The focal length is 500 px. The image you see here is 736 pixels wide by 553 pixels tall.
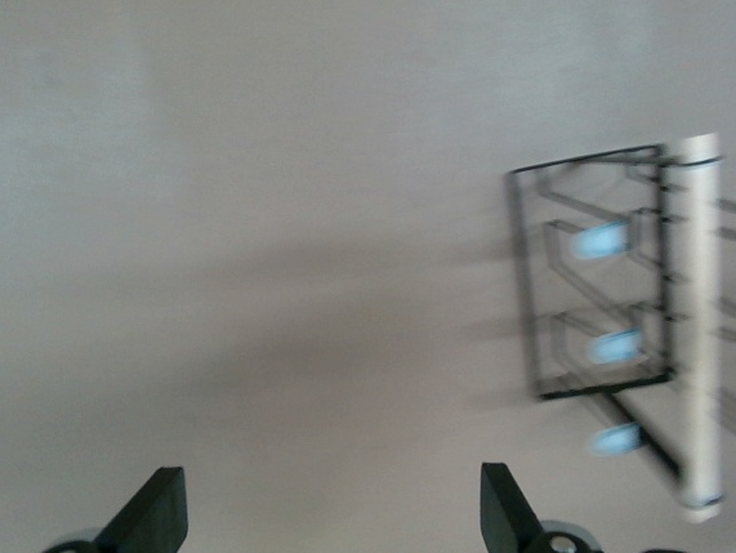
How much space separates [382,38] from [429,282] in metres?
0.221

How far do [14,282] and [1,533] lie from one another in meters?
0.310

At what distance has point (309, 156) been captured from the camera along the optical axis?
45.5 cm

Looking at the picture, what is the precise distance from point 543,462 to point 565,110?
349 millimetres

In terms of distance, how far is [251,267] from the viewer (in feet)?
1.583

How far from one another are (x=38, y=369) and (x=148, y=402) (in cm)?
12.1

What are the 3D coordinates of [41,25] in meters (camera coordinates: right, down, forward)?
(-0.286, -0.220, 0.438)

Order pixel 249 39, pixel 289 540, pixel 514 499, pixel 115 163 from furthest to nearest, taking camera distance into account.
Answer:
1. pixel 289 540
2. pixel 115 163
3. pixel 249 39
4. pixel 514 499

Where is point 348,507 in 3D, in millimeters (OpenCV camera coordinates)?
(-21, 253, 542)

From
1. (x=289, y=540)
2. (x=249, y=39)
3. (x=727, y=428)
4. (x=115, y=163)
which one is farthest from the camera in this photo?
(x=289, y=540)

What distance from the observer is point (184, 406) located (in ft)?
1.712

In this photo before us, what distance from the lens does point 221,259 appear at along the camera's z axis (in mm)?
482

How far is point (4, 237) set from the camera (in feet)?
1.596

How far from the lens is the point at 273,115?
0.448 m

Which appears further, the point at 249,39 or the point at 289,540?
the point at 289,540

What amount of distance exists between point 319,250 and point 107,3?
0.280 metres

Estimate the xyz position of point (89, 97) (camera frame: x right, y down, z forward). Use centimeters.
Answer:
(-25.2, -16.2, 45.1)

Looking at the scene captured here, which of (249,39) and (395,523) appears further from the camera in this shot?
(395,523)

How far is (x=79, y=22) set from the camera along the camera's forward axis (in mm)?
436

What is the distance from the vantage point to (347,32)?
0.429 m

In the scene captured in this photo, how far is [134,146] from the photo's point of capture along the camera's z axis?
0.460 m

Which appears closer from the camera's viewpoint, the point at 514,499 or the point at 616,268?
the point at 514,499

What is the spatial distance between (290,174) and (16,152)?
0.854 ft
